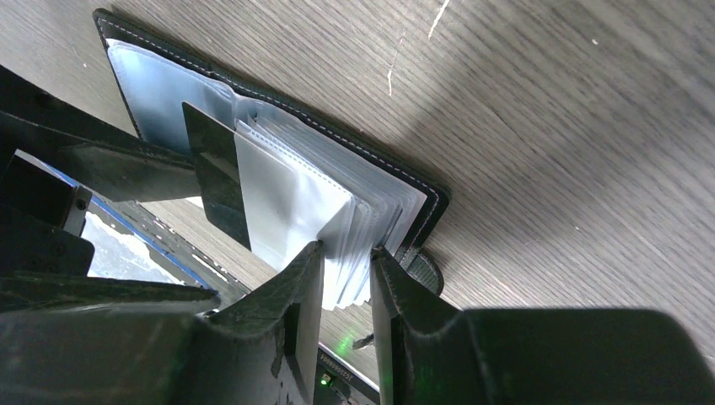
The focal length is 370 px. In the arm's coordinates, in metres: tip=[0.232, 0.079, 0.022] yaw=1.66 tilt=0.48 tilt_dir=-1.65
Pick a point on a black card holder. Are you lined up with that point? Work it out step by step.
Black card holder: at (117, 29)
Spot straight below the gripper: (345, 251)
Error right in the picture ≈ -0.102 m
Error up in the picture ≈ 0.068 m
Picture right, in the arm's axes = (cos(yaw), sin(yaw)) = (cos(1.66), sin(1.66)) = (-0.089, 0.996)
Picture up, in the arm's axes = (-sin(yaw), cos(yaw)) = (-0.996, -0.089)
Move = error right × picture right + error up × picture up = -0.102 × (-0.089, 0.996) + 0.068 × (-0.996, -0.089) = (-0.059, -0.108) m
Target = tip + move = (0.232, 0.079) + (-0.059, -0.108) = (0.173, -0.029) m
Length of the move = √((-0.059)² + (-0.108)²) = 0.123 m
Lined up (within 0.02 m)? 0.123 ≥ 0.02, so no
